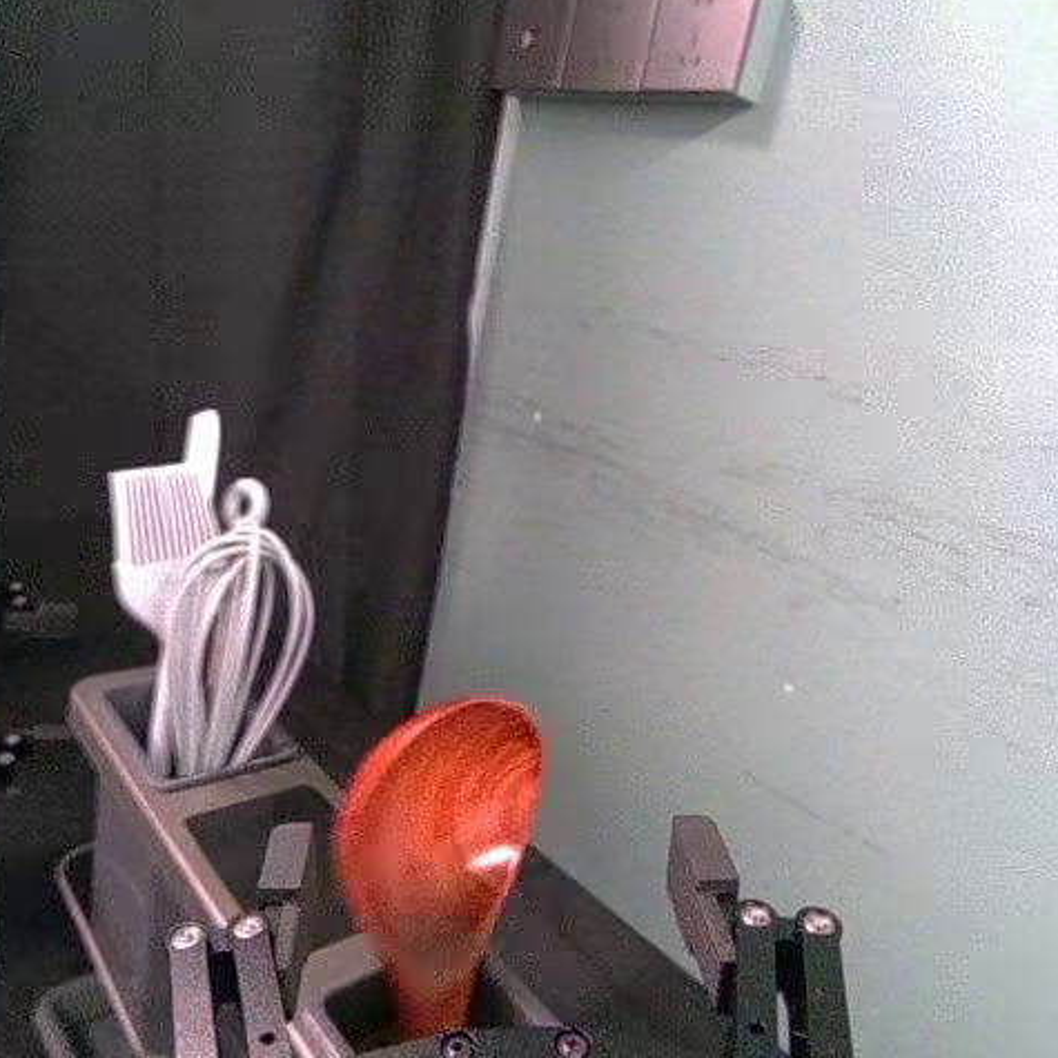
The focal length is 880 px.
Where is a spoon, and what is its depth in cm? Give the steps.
Pixel: (437, 818)
Edge pixels: (385, 966), (480, 697)
Size in pixels = sqrt((480 - 385)**2 + (966 - 697)**2) = 285 px
Real size ~ 6.7 cm
Depth = focal length * real size / size in pixels = 880 * 6.7 / 285 = 20.7 cm
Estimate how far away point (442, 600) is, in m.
1.003
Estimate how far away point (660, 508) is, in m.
0.785
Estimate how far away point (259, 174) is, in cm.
79.5
